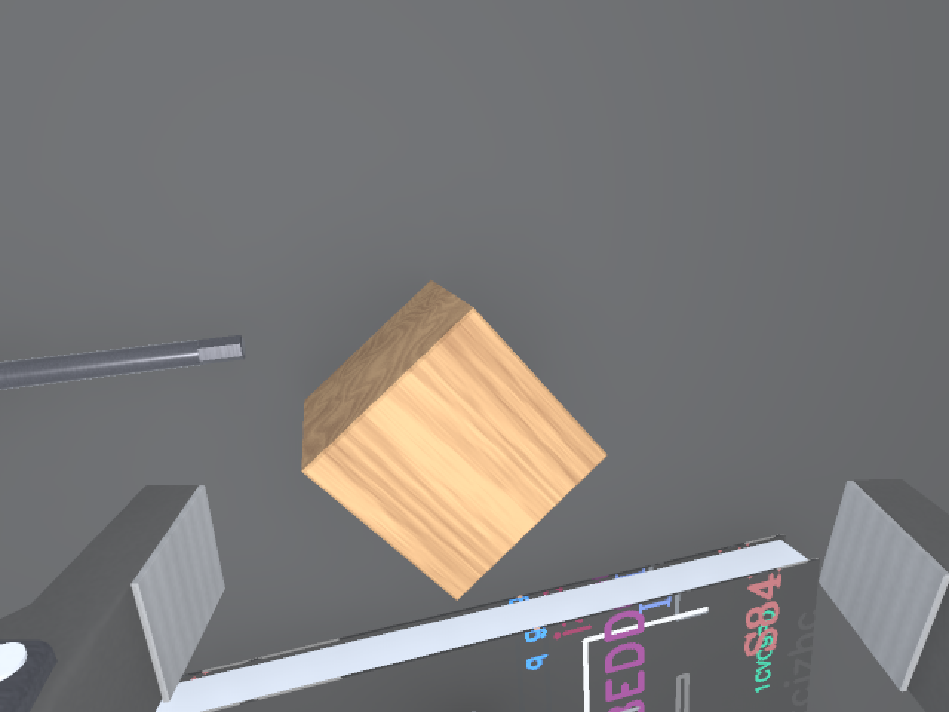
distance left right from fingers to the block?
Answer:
0.6 inches to the left to line up with the block.
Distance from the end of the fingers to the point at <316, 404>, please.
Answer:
Something like 3.0 inches.
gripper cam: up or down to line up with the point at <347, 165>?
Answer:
Up, as the camera sees it.
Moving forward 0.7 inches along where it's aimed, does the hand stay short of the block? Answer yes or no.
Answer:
Yes.
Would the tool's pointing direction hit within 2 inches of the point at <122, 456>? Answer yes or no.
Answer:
No.
